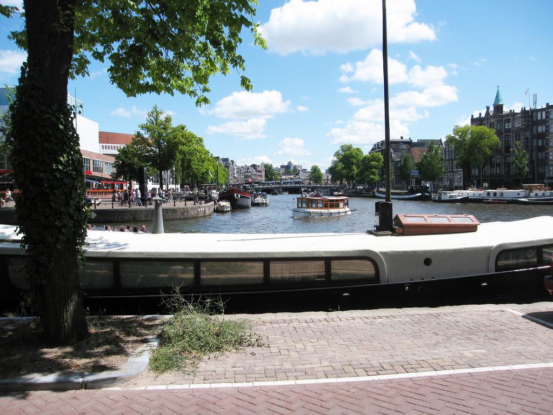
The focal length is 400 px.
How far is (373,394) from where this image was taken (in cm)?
442

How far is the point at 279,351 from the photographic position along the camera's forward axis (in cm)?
564

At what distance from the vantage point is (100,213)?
37.2m

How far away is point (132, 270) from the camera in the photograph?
737 centimetres

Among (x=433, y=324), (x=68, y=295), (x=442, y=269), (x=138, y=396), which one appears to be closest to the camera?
(x=138, y=396)

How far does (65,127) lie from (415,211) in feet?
193

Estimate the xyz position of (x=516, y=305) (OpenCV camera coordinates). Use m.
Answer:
(4.84, 1.98, 8.14)

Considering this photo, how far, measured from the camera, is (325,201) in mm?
52250

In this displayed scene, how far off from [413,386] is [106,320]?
4769 mm

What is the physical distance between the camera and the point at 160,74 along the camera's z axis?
809 centimetres

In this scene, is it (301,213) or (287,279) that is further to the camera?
(301,213)

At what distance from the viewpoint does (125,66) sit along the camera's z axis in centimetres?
759

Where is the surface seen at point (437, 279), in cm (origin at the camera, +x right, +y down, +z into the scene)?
(328, 147, 821)

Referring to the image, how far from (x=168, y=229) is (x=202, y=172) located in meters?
45.3

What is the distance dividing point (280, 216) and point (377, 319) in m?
46.1

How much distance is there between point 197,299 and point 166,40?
4.68 meters

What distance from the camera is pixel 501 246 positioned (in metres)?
8.49

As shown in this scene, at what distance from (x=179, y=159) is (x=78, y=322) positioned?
54926 millimetres

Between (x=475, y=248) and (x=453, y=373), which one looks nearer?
(x=453, y=373)

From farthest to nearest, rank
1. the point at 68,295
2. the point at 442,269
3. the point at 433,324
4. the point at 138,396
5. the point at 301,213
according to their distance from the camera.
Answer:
the point at 301,213 → the point at 442,269 → the point at 433,324 → the point at 68,295 → the point at 138,396

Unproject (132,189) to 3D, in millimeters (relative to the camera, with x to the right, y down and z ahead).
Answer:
(-27600, -3476, 77438)

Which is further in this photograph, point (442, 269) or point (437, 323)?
point (442, 269)

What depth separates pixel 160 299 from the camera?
7449 millimetres
